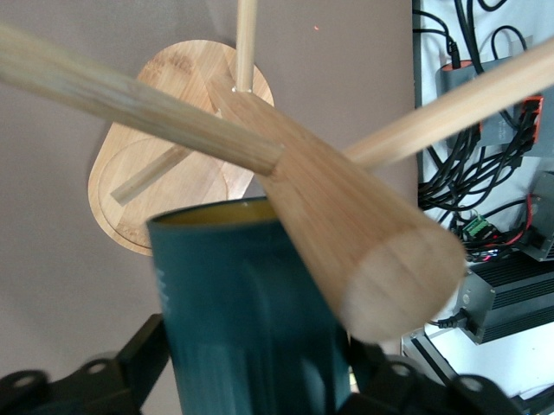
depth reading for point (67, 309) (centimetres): 35.9
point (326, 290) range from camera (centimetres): 7.4
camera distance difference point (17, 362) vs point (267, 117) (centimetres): 23.4
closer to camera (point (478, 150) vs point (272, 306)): point (272, 306)
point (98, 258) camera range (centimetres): 34.4
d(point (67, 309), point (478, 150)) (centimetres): 50.0
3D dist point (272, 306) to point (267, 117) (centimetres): 7.6
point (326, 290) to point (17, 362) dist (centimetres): 45.0
